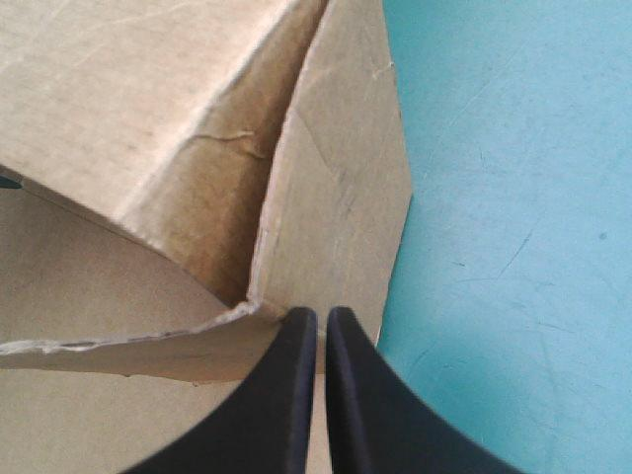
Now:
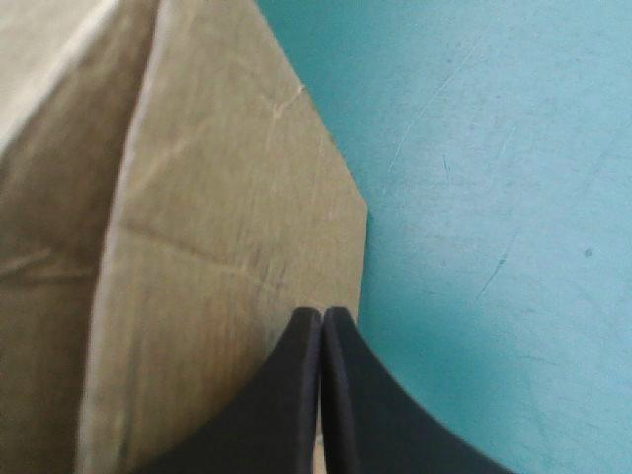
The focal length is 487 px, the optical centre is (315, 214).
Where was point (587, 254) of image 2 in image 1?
[602, 237]
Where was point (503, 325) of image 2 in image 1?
[524, 295]
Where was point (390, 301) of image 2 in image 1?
[424, 269]
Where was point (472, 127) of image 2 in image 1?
[506, 125]
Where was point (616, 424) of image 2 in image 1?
[621, 385]
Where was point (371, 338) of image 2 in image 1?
[405, 300]
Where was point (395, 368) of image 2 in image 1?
[425, 327]
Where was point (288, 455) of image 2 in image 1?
on the gripper
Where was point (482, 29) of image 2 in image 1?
[520, 43]
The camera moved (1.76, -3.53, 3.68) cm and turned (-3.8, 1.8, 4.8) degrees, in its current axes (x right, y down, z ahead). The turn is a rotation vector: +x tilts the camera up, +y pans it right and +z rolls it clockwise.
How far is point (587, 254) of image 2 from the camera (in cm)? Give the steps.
In image 1: (602, 237)
Lens distortion: small
With the camera's turn undone = (602, 237) rotated by (3.8, -1.8, -4.8) degrees = (582, 182)
Disparity in y = 182 - 254 = -72 px
Pixels from centre = 182 - 214 = -32 px
Depth = (focal length * move down - pixels from centre * move ahead) / disparity = (487 * (-3.53) - (-32) * 3.68) / (-72) = (-1719.11 - (-117.76)) / (-72) = -1601.35 / (-72) = 22.2 cm
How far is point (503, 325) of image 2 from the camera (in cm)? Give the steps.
In image 1: (524, 295)
Lens distortion: small
With the camera's turn undone = (524, 295) rotated by (3.8, -1.8, -4.8) degrees = (509, 245)
Disparity in y = 245 - 325 = -80 px
Pixels from centre = 245 - 214 = 31 px
Depth = (focal length * move down - pixels from centre * move ahead) / disparity = (487 * (-3.53) - 31 * 3.68) / (-80) = (-1719.11 - 114.08) / (-80) = -1833.19 / (-80) = 22.9 cm
